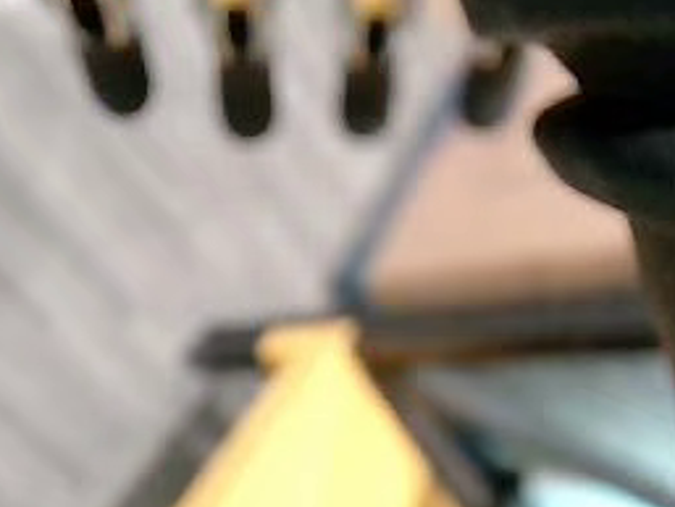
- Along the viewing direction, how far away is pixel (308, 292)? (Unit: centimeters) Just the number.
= 90.2
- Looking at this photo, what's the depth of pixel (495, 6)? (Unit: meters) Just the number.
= 0.069
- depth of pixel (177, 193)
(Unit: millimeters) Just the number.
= 777
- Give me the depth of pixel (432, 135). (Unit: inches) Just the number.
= 37.3
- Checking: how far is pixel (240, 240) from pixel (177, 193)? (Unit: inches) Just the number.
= 3.6
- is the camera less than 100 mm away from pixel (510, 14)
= Yes.
